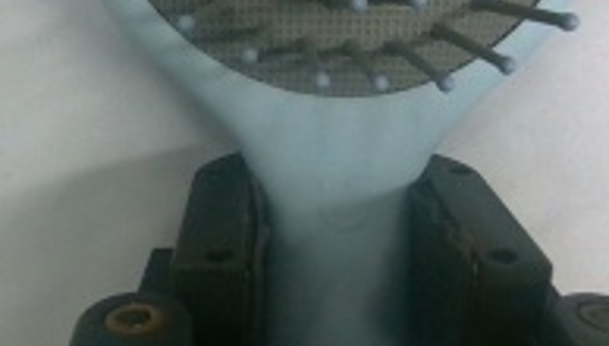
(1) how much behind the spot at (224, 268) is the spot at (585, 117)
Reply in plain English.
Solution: Estimated 40 millimeters.
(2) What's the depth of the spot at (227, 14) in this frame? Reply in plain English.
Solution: Depth: 84 millimeters.
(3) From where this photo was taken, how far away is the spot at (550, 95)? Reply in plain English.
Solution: I'd say 111 millimeters.
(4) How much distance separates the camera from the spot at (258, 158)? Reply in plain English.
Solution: About 88 millimeters.
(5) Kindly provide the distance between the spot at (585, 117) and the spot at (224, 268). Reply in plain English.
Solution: About 69 millimeters.
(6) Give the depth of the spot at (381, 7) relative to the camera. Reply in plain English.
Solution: 85 millimeters from the camera.
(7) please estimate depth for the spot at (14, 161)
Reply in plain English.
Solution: That's 104 millimeters.
